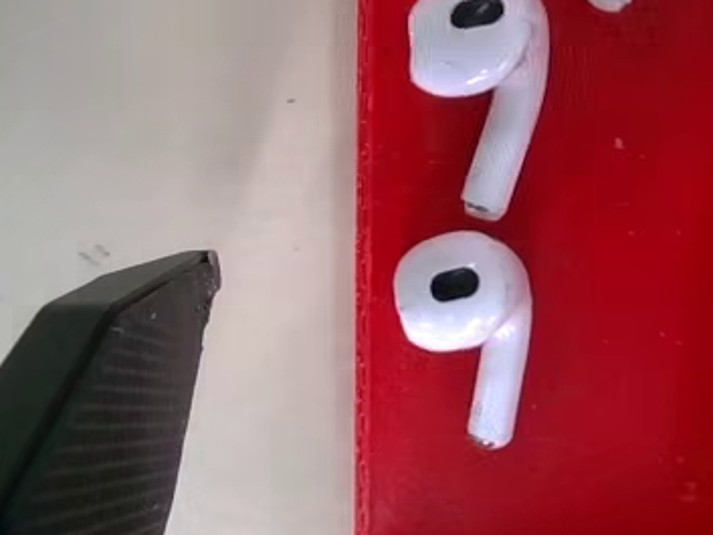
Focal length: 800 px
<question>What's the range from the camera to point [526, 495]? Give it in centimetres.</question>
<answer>approximately 13.7 cm</answer>
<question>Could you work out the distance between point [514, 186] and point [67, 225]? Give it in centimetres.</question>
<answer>approximately 7.9 cm</answer>
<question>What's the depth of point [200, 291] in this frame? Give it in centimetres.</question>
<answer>approximately 10.2 cm</answer>
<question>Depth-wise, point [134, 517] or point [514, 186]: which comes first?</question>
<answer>point [134, 517]</answer>
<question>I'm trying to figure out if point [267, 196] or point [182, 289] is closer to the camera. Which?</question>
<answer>point [182, 289]</answer>
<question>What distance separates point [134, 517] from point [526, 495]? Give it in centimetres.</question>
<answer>approximately 7.7 cm</answer>
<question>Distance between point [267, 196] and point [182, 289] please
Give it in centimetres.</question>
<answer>approximately 5.3 cm</answer>
